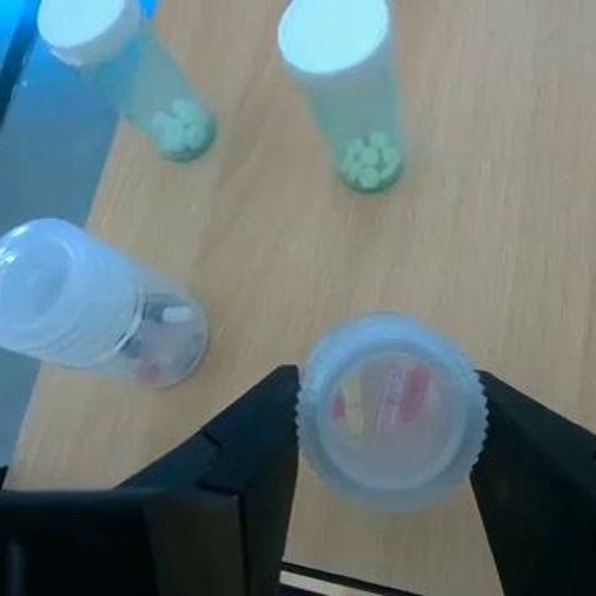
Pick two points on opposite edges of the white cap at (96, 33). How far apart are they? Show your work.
Physical size ≈ 2.5 cm
Endpoints: (40, 33), (134, 33)
Size in pixels = 134 - 40 = 94 px
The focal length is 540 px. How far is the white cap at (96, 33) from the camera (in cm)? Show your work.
Depth = focal length × physical size / size in pixels = 540 × 2.5 / 94 = 14.4 cm
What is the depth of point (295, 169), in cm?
18.7
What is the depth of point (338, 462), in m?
0.088
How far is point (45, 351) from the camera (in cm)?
12.5
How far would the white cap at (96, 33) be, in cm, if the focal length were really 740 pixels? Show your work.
Depth = focal length × physical size / size in pixels = 740 × 2.5 / 94 = 19.7 cm
